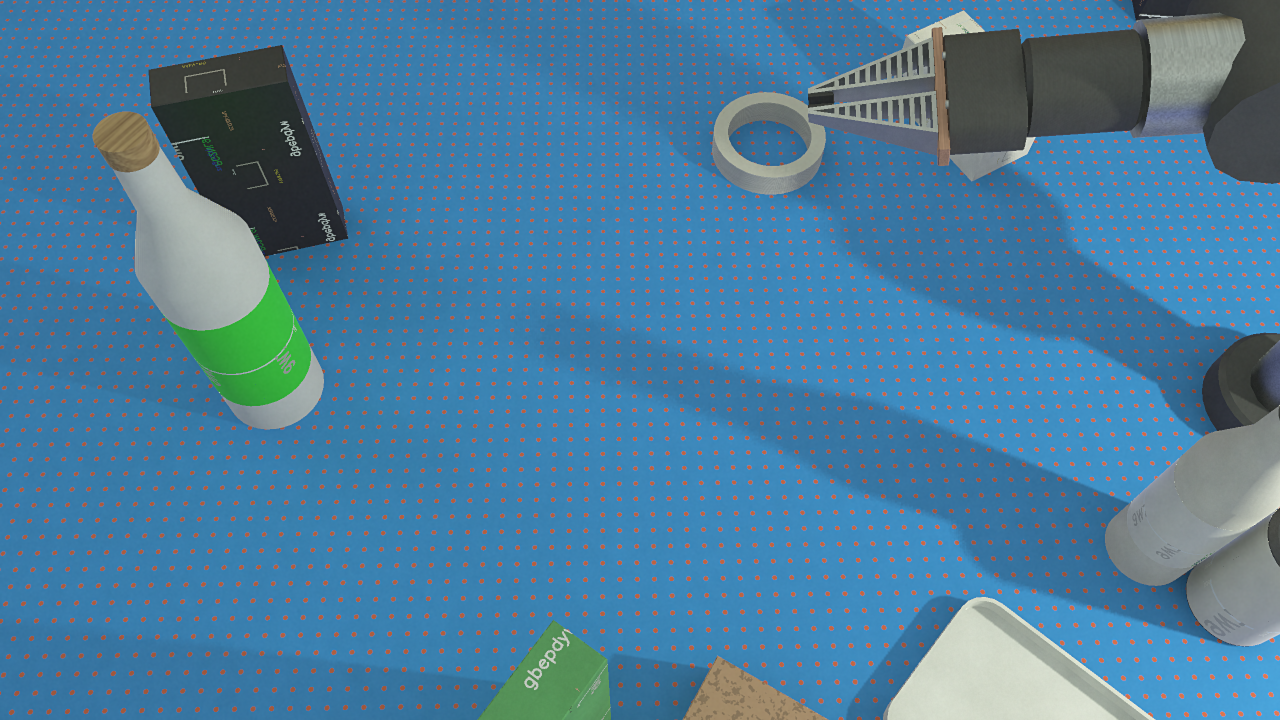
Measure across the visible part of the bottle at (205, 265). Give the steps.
Actual span ≈ 7.4 cm
Edge pixels: (155, 302), (251, 233)
Span in the image = √((251 − 155)² + (302 − 233)²) = 118 px
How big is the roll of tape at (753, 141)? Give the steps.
Actual span ≈ 10.0 cm
Edge pixels: (713, 136), (823, 150)
Span in the image = √((823 − 713)² + (150 − 136)²) = 111 px
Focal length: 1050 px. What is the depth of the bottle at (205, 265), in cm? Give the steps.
Distance from the camera = focal length × actual span / span in the image = 1050 × 7.4 / 118 = 65.8 cm
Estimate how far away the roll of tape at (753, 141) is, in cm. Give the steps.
Distance from the camera = focal length × actual span / span in the image = 1050 × 10.0 / 111 = 94.6 cm
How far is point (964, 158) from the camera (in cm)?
95.5
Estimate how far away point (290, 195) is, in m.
0.856
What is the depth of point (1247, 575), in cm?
69.3
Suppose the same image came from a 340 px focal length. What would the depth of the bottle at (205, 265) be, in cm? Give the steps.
Distance from the camera = focal length × actual span / span in the image = 340 × 7.4 / 118 = 21.3 cm
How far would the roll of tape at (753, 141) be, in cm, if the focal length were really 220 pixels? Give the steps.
Distance from the camera = focal length × actual span / span in the image = 220 × 10.0 / 111 = 19.8 cm
